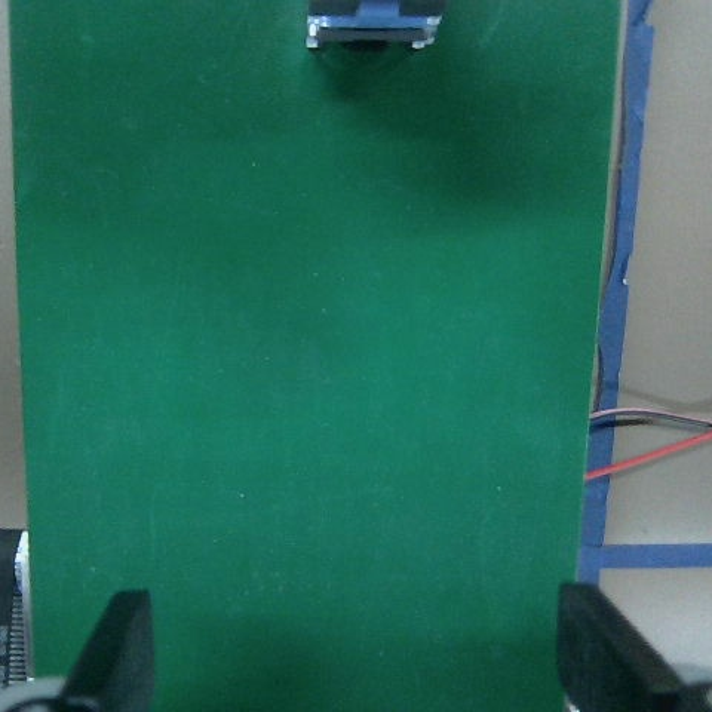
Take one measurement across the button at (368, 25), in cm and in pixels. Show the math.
Real span ≈ 3.1 cm
Opposite edges: (307, 25), (439, 25)
Span in the image = 439 - 307 = 132 px
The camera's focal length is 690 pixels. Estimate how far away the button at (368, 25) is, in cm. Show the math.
Distance = focal length * real span / span in the image = 690 * 3.1 / 132 = 16.2 cm
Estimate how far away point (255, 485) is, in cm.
18.3
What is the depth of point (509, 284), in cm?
17.7
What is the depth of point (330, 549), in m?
0.186
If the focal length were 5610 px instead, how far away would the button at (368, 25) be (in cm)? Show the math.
Distance = focal length * real span / span in the image = 5610 * 3.1 / 132 = 131.8 cm
